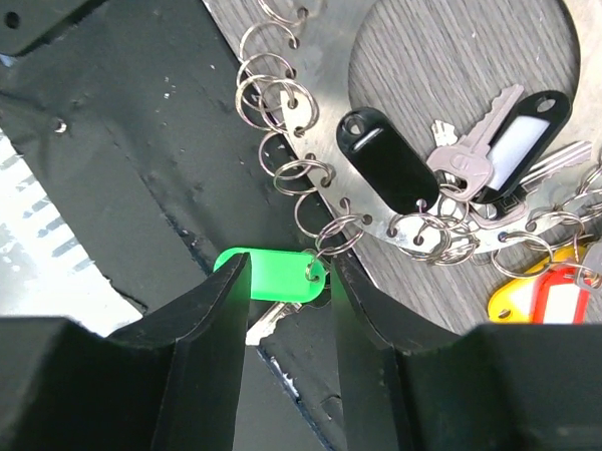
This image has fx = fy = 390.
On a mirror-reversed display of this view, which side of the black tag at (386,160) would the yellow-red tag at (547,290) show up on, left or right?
left
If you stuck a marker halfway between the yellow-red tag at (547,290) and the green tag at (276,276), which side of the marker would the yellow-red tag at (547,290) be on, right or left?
right
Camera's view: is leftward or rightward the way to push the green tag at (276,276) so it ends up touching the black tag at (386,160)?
rightward
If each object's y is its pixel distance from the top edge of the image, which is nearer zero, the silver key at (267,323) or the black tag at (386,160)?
the black tag
